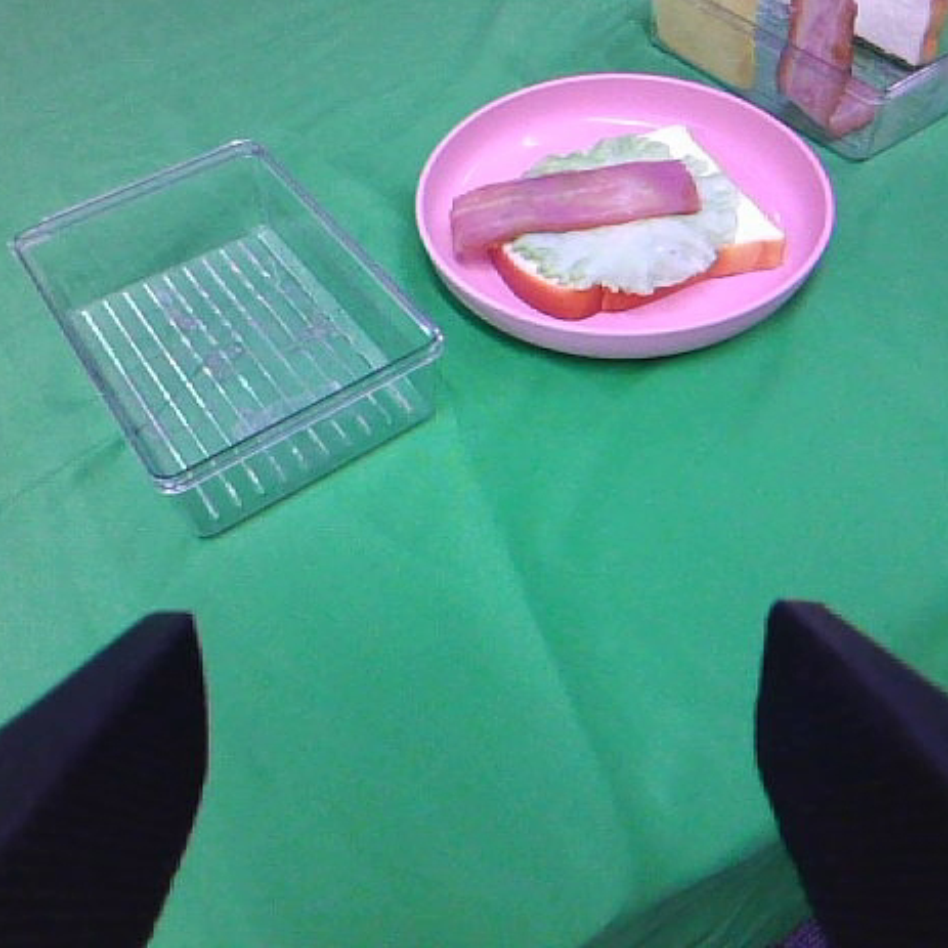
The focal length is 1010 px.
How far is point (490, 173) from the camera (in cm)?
56.5
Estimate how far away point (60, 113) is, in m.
0.647
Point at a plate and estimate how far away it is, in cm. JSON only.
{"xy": [551, 117], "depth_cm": 58.2}
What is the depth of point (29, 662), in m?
0.396
